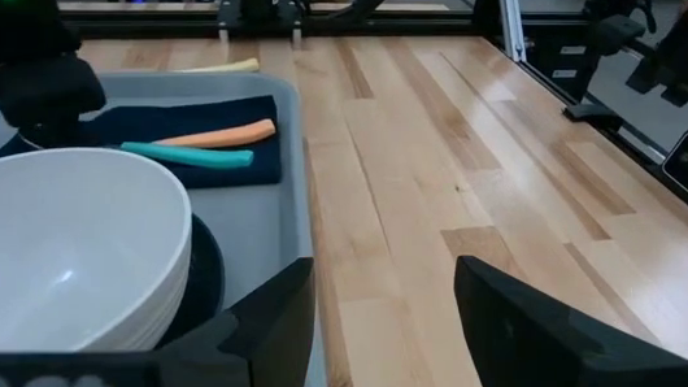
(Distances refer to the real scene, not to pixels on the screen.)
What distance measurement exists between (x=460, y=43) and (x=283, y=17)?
0.277m

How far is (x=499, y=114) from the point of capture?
0.479 metres

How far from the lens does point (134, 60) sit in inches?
21.96

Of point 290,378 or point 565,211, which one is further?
point 565,211

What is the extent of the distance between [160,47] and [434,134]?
410mm

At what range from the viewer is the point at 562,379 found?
0.062m

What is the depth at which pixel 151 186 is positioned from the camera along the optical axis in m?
0.229

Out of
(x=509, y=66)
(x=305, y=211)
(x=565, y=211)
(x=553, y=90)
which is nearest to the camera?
(x=305, y=211)

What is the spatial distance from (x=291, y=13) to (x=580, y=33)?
495 mm

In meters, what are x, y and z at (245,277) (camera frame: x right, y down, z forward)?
(-0.064, 0.055, 0.276)

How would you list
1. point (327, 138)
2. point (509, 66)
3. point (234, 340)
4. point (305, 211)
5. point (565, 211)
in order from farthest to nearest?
point (509, 66), point (327, 138), point (565, 211), point (305, 211), point (234, 340)

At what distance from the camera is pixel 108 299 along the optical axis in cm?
23.3

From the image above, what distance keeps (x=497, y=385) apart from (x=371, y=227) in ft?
0.786

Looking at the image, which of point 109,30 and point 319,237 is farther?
point 109,30

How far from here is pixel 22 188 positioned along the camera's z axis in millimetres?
234

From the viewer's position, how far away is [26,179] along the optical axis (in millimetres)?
235

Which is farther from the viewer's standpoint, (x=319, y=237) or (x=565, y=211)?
(x=565, y=211)

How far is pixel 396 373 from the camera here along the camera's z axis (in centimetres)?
22.8

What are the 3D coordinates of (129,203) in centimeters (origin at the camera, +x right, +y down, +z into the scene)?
(-12.0, 0.6, 23.7)

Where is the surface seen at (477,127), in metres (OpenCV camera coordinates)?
(0.143, -0.070, 0.452)

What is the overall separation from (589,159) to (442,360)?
290mm

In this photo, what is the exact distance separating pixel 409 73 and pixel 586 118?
22.1 cm

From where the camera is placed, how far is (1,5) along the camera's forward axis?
0.285 m
